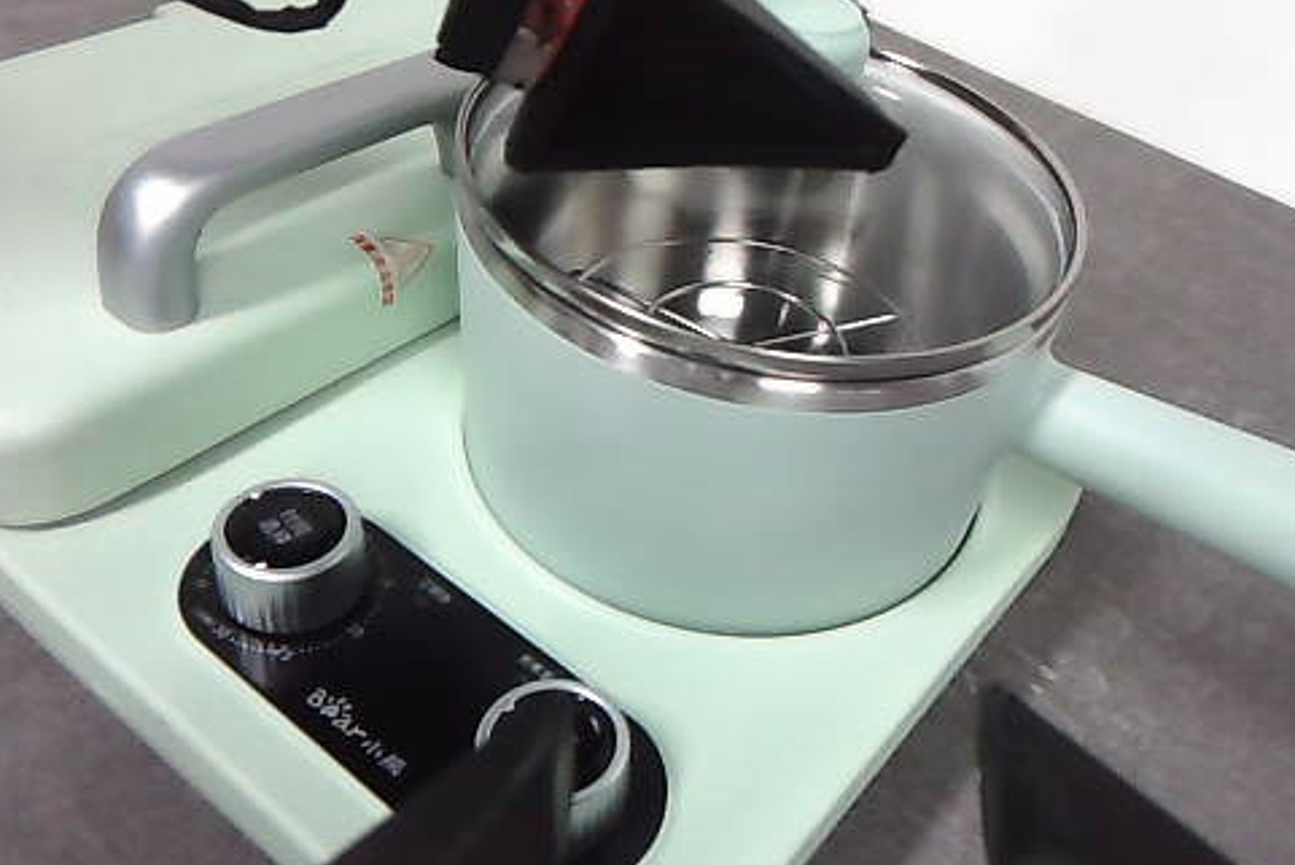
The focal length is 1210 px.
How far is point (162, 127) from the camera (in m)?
0.373
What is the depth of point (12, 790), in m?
0.306
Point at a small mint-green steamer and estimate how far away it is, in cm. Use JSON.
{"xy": [755, 383], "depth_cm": 25.3}
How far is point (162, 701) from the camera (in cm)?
27.1
